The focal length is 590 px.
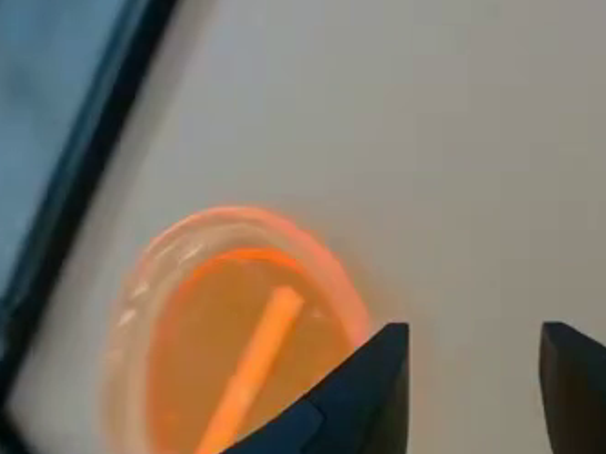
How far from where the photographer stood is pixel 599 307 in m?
0.175

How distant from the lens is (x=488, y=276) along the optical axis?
199 millimetres

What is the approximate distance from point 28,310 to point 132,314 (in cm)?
9.3

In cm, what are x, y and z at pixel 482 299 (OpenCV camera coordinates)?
(6.3, 2.6, 19.9)

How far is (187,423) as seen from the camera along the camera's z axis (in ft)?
0.894

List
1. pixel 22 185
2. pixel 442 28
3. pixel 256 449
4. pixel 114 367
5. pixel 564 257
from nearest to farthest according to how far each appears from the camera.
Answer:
pixel 256 449 → pixel 564 257 → pixel 442 28 → pixel 114 367 → pixel 22 185

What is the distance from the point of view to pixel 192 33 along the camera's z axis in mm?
310

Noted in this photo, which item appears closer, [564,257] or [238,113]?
[564,257]

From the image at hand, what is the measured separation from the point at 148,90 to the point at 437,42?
0.540 ft

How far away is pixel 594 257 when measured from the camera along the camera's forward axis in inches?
6.97

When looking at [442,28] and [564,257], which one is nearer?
[564,257]

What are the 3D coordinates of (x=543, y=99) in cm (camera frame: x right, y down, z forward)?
(8.2, -4.4, 19.3)

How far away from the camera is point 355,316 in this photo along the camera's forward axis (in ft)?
0.754

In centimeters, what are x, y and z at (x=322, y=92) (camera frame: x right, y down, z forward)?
(0.9, -5.7, 25.4)

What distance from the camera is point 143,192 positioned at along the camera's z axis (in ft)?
1.043

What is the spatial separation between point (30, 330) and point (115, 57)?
0.524ft

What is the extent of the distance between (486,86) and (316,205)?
0.084 meters

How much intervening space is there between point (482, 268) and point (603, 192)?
48 millimetres

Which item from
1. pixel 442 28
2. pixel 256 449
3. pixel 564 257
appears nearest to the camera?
pixel 256 449

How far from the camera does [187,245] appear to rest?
0.292 m

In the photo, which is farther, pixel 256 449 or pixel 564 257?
pixel 564 257

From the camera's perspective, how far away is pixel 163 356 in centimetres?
28.5

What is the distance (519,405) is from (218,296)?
0.141 metres
